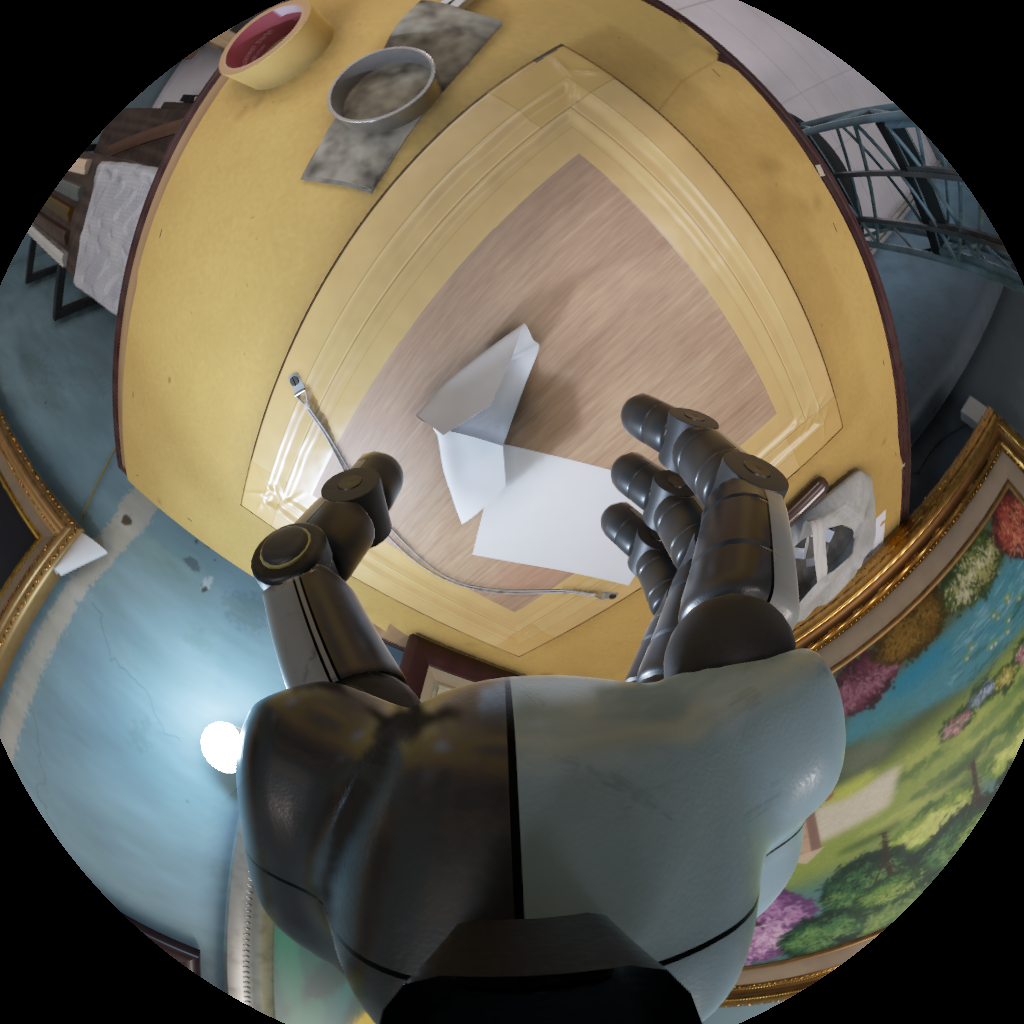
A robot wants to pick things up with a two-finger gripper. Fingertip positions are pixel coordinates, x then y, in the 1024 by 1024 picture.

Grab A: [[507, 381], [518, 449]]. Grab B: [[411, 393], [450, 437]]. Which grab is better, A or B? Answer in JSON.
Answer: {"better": "B", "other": "finger_hits_object"}

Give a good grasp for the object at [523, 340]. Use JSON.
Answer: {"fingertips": [[461, 361], [499, 407]]}

